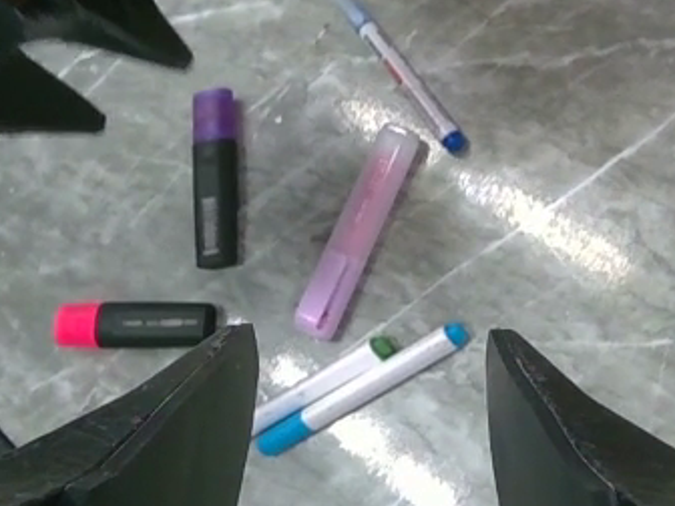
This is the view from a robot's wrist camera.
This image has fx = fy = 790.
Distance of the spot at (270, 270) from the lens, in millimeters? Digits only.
441
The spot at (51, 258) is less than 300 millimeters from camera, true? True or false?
false
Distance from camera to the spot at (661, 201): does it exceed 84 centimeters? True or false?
false
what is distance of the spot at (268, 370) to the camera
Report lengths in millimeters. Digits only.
427
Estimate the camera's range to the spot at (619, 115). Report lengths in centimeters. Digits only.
37.1
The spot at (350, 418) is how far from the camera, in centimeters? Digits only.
40.0
